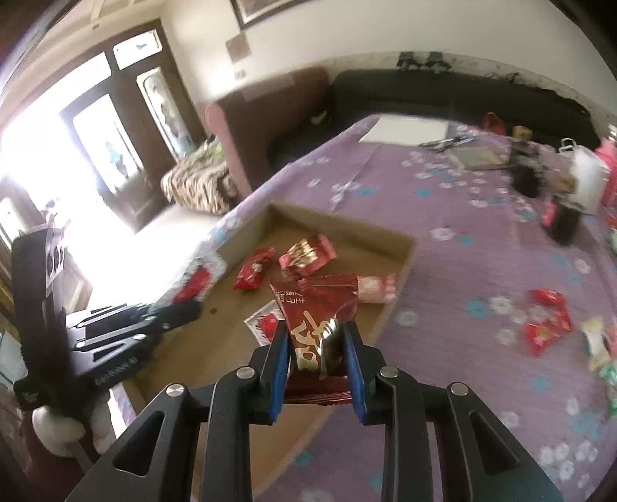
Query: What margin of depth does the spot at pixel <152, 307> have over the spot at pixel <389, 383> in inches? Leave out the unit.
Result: 3.7
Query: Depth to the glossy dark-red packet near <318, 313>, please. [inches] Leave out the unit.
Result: 4.7
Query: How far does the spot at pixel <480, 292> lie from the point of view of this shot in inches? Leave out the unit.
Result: 7.8
